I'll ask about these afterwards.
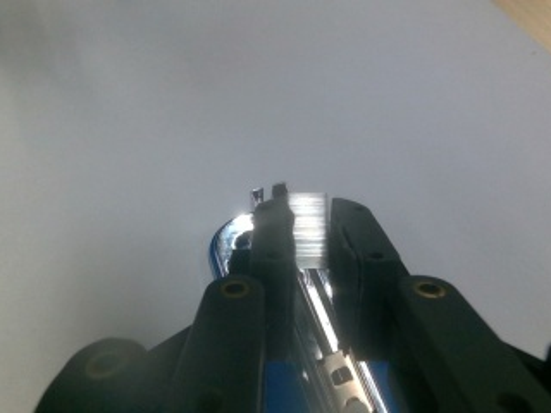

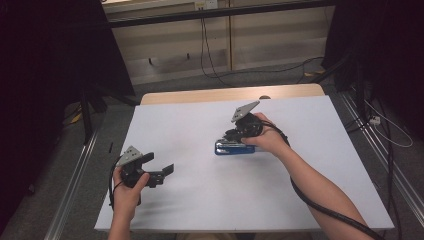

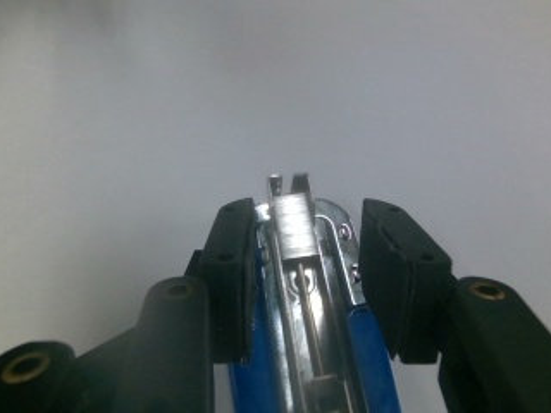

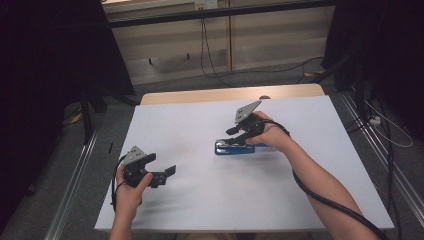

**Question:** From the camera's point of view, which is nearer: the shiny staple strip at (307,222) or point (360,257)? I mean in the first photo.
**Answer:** Point (360,257)

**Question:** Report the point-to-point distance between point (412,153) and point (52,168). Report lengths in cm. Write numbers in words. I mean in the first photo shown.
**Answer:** Twenty centimetres

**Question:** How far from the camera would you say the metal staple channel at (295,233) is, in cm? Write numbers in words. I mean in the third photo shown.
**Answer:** Eleven centimetres

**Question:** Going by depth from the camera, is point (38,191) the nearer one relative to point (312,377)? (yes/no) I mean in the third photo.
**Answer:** No

